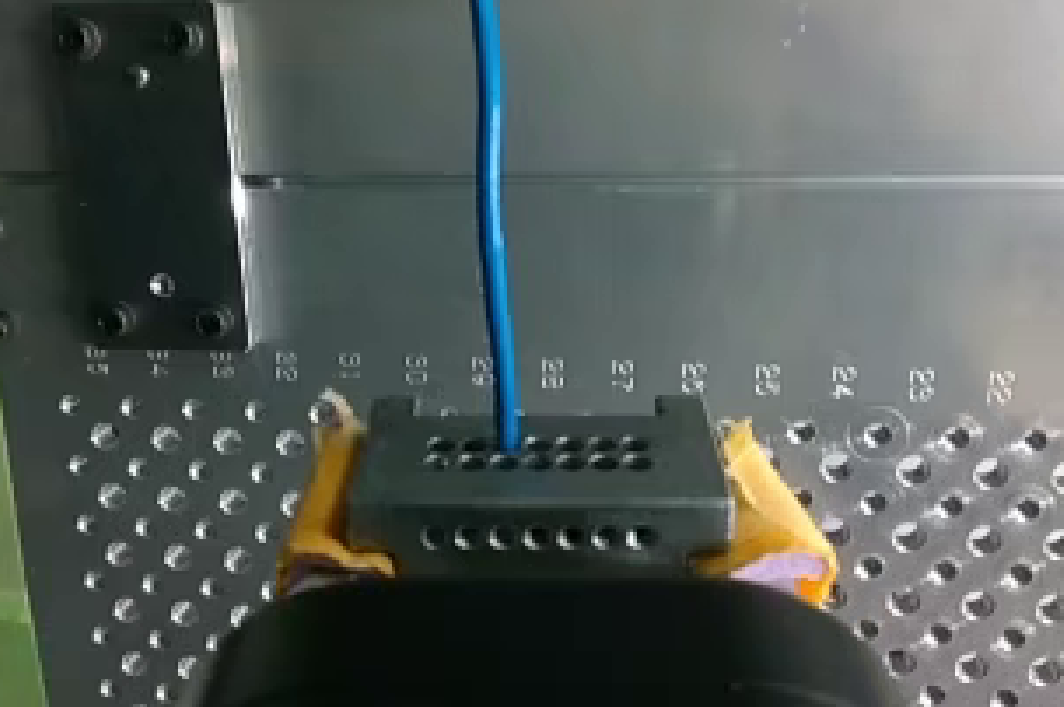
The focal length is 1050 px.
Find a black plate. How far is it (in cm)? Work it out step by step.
Location: (148, 173)
Edges: (127, 2), (157, 347)
Apparent span = √((157 - 127)² + (347 - 2)²) = 346 px
Real span ≈ 9.8 cm
Depth = focal length × real span / apparent span = 1050 × 9.8 / 346 = 29.7 cm
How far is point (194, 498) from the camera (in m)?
0.329
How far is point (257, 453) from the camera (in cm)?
32.2
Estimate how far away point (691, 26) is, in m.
0.270
